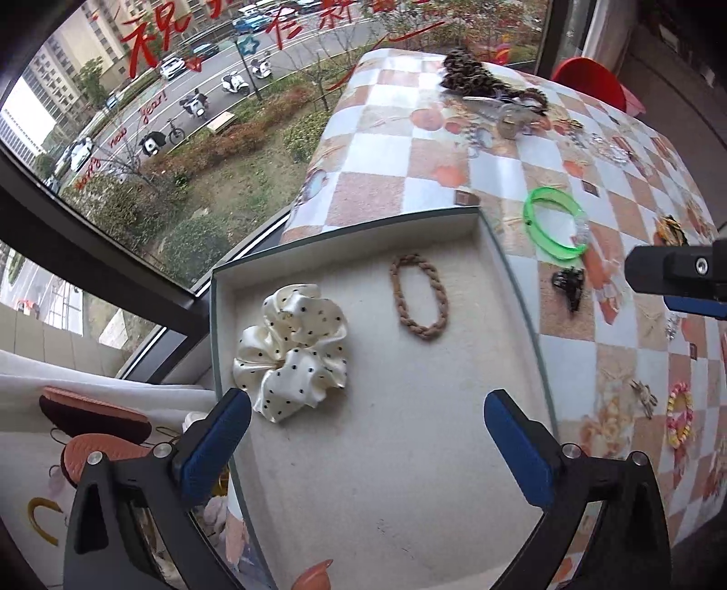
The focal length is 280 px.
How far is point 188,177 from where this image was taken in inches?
49.39

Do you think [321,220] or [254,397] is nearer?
[254,397]

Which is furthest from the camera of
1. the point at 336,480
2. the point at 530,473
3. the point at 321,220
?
the point at 321,220

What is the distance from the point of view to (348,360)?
19.3 cm

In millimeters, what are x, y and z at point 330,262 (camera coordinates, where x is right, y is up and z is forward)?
(-28, 37, 212)

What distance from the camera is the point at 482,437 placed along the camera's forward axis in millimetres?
169

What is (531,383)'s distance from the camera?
164 mm

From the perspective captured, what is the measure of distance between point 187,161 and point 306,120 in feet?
2.689

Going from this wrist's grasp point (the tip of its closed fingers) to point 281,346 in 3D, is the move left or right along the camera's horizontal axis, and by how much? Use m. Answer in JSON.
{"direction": "left", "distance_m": 0.058}

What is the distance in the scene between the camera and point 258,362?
0.183m

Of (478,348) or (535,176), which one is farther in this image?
(535,176)

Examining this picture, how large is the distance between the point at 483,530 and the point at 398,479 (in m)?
0.083

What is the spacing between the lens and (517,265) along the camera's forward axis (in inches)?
8.27

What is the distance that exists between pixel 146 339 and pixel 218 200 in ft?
2.593

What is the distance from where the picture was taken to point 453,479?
0.162 m

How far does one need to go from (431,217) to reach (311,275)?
0.101 metres

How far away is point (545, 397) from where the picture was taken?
147 millimetres

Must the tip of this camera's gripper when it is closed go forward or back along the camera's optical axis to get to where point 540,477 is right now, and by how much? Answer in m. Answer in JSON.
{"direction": "back", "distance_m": 0.073}

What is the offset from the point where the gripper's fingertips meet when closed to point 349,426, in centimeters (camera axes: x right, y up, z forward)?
(-1.1, -4.4, 4.9)

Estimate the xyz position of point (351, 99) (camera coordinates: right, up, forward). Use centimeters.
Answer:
(-2.0, 28.6, 30.0)

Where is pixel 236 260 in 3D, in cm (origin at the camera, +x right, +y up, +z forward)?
(-9.5, 3.6, 18.8)

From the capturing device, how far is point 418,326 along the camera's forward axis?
0.191 m

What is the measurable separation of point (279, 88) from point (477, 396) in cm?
223.8

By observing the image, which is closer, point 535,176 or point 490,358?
point 490,358

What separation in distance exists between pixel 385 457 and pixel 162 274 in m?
0.641

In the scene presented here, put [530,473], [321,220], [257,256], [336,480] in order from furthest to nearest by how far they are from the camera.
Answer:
[321,220]
[257,256]
[336,480]
[530,473]

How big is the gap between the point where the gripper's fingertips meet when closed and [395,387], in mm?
60
